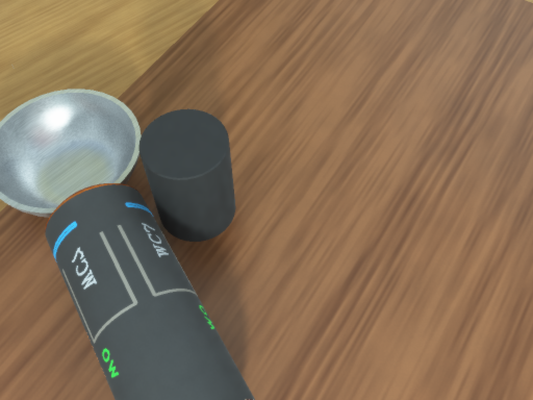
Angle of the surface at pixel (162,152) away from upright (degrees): 90°
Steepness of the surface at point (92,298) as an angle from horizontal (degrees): 39°
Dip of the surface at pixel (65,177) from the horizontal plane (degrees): 0°
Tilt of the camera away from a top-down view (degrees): 33°
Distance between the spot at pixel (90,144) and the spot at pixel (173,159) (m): 0.10m
